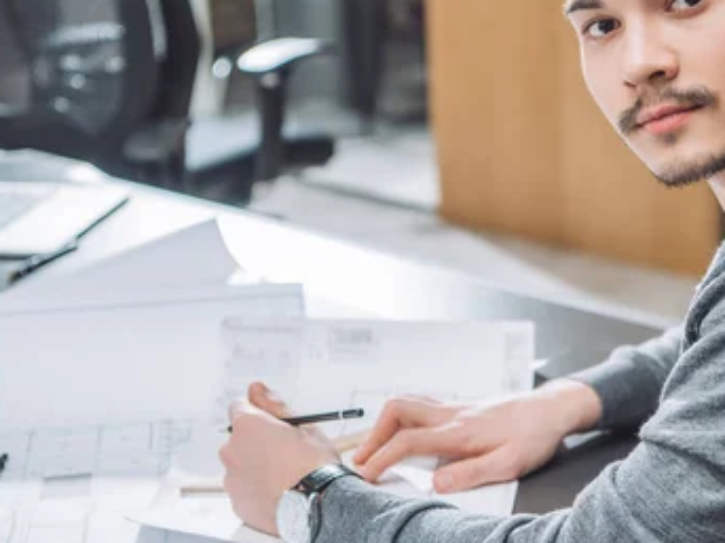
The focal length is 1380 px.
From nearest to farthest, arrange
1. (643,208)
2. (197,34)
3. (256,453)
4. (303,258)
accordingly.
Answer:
(256,453)
(303,258)
(197,34)
(643,208)

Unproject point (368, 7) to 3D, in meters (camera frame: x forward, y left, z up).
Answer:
(5.01, -0.02, 0.96)

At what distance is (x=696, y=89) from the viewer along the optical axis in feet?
3.18

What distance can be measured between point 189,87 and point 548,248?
141 centimetres

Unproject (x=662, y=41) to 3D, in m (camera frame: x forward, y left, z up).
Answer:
(0.97, -0.21, 0.16)

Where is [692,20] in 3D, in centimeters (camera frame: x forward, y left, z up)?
(96, -23, 18)

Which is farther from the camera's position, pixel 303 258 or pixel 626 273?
pixel 626 273

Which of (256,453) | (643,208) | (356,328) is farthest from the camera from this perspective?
(643,208)

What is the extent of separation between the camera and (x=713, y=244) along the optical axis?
11.7 ft

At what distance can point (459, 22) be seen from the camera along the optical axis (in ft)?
13.2

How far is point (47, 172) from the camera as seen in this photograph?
2.06 metres

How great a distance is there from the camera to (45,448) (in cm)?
116

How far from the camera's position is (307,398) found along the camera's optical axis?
120cm

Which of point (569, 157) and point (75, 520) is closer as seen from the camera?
point (75, 520)

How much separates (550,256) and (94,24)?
160 centimetres

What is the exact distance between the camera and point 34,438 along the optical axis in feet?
3.85

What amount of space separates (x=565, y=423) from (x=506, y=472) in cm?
8

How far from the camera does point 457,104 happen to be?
163 inches

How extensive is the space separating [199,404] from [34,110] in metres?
1.90

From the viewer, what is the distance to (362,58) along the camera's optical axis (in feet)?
16.7

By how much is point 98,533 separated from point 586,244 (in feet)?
9.91

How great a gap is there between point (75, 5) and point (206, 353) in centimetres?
180
